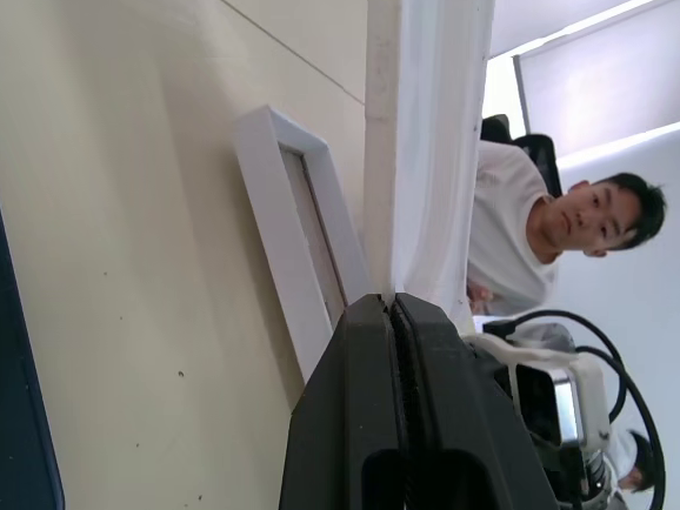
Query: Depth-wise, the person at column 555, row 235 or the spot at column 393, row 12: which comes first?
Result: The spot at column 393, row 12
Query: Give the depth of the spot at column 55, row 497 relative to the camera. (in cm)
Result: 10.7 cm
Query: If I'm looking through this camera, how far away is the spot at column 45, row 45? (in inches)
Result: 6.1 in
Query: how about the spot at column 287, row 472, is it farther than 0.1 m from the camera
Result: No
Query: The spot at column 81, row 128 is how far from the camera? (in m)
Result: 0.159 m
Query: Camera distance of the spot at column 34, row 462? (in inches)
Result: 4.2 in
